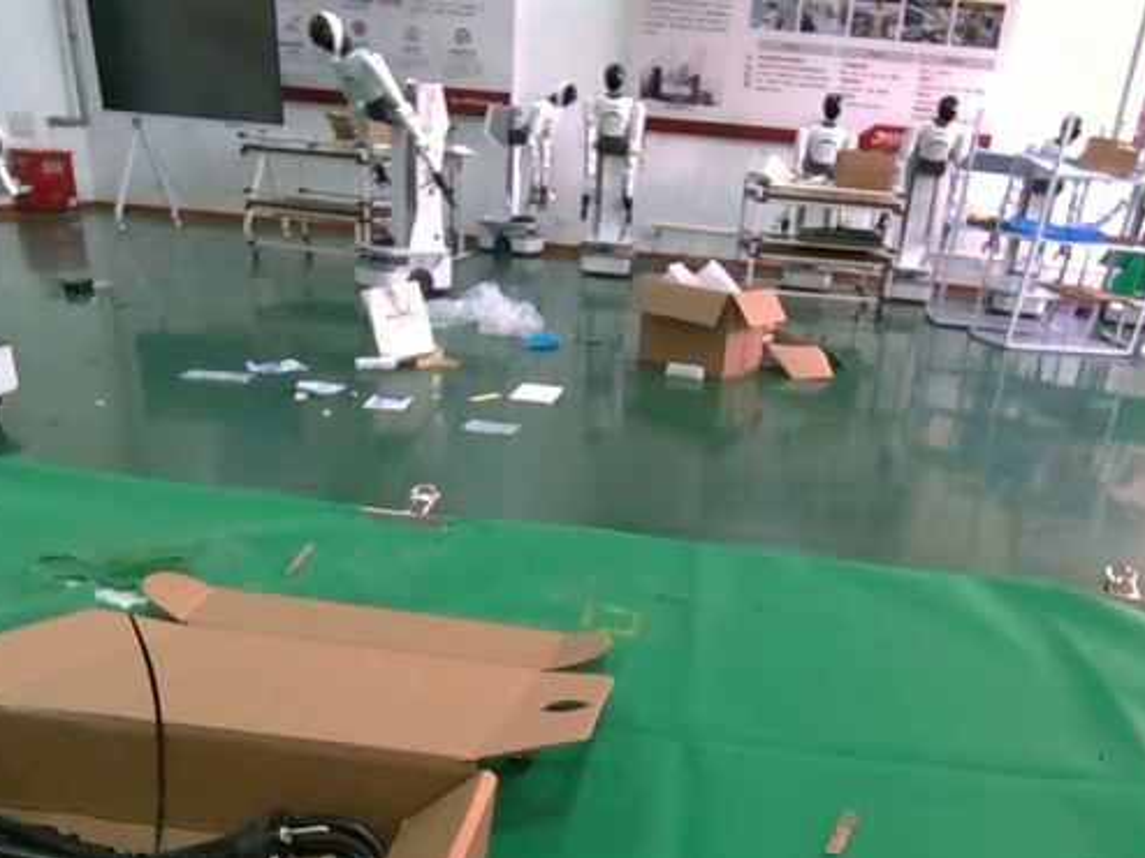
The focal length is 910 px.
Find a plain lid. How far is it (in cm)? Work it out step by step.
Pixel: (251, 613)
Edges: (147, 594), (599, 658)
Size in the image = sqrt((599 - 147)^2 + (658 - 594)^2) = 457 px
True size ≈ 29.2 cm
Distance from the camera = focal length * true size / size in the image = 910 * 29.2 / 457 = 58.1 cm
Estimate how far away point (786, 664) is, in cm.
59.3
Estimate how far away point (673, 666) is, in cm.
57.9
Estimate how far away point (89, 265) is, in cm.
512.3
